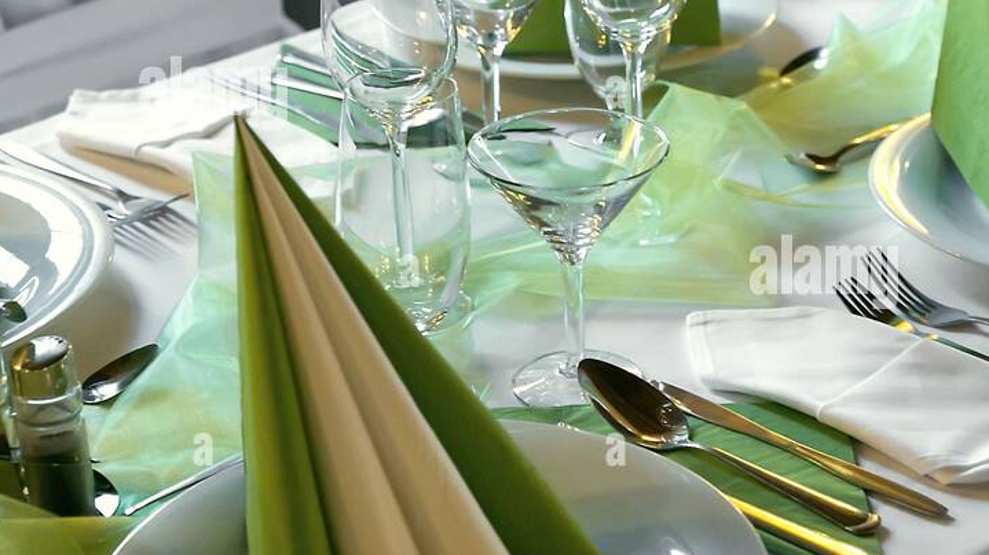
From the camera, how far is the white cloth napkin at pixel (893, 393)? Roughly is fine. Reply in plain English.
It's 1.3 meters away.
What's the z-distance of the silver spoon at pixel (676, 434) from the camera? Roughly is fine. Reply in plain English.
It's 1.2 meters away.
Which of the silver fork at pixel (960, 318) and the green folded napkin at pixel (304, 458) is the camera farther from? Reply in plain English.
The silver fork is the farther one.
